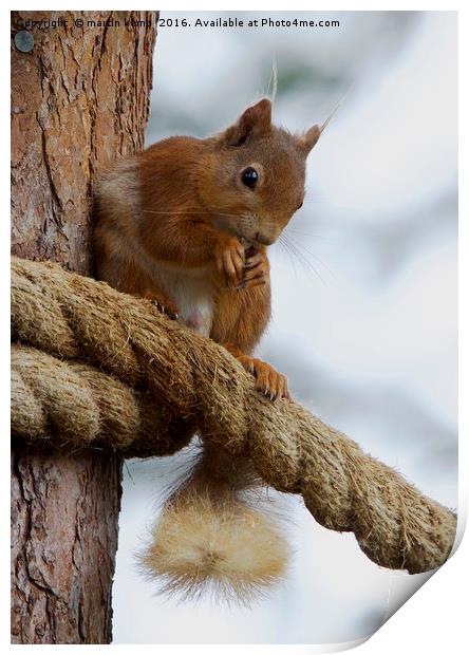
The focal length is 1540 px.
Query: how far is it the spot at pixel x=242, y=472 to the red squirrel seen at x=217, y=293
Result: 10.3cm
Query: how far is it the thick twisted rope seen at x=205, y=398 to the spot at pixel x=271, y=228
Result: 11.3cm
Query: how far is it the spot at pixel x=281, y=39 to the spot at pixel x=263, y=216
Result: 9.7cm
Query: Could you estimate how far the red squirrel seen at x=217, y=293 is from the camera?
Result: 84.2cm
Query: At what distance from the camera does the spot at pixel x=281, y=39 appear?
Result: 77.4cm
